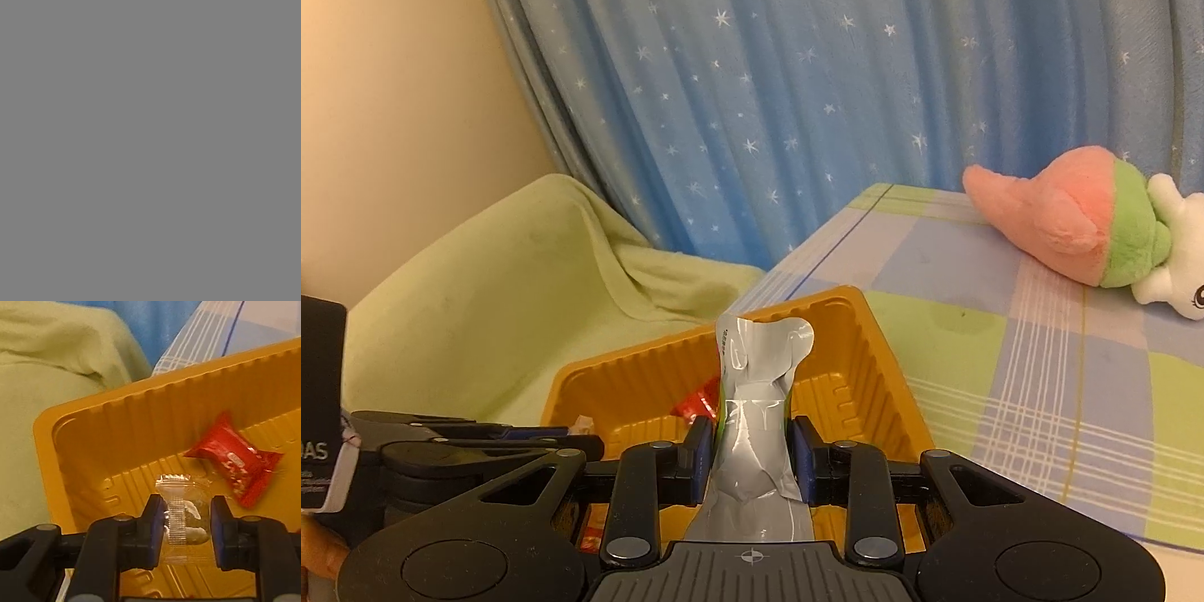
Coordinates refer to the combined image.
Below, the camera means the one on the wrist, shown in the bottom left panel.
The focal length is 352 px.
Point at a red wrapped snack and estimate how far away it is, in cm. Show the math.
Position in the image: (236, 465)
Edge pixels: (207, 432), (267, 486)
Apparent span = √((267 − 207)² + (486 − 432)²) = 81 px
Real span ≈ 6.1 cm
Depth = focal length × real span ÷ apparent span = 352 × 6.1 ÷ 81 = 26.5 cm
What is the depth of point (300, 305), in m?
0.452
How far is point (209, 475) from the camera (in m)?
0.271
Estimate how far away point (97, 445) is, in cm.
24.8
